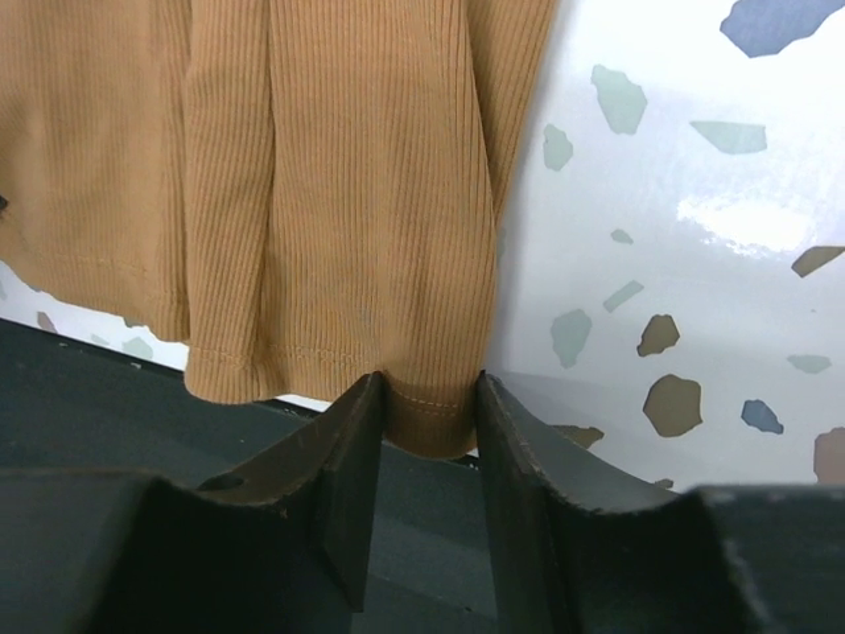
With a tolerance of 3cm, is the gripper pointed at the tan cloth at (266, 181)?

No.

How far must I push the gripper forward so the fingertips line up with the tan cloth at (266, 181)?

3.6cm.

